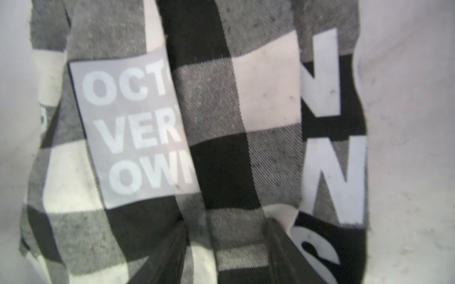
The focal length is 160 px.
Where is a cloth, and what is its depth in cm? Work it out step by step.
Location: (263, 63)
Edge pixels: (42, 141), (366, 141)
Apparent span = 366 − 42 = 324 px
Actual span ≈ 18.3 cm
Depth = focal length × actual span ÷ apparent span = 160 × 18.3 ÷ 324 = 9.0 cm
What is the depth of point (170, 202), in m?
0.093
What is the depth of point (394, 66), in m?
0.080
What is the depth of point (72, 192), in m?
0.092
